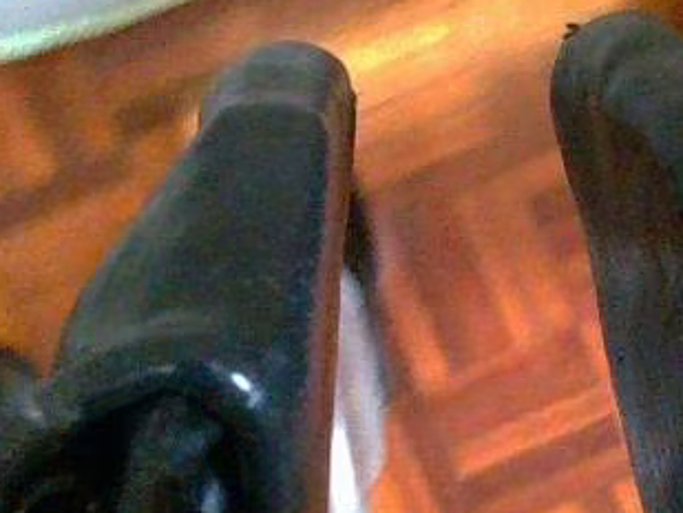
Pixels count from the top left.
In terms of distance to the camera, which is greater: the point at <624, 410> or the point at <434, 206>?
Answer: Between the point at <624, 410> and the point at <434, 206>, the one lying at greater depth is the point at <434, 206>.
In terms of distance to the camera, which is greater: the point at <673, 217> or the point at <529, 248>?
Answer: Between the point at <673, 217> and the point at <529, 248>, the one lying at greater depth is the point at <529, 248>.
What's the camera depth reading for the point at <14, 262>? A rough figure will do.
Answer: In this image, the depth of the point at <14, 262> is roughly 69 cm.
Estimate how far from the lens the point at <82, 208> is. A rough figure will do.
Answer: As far as I can tell, the point at <82, 208> is 67 cm from the camera.
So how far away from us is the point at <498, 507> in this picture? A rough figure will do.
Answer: The camera's distance to the point at <498, 507> comes out to 70 cm.
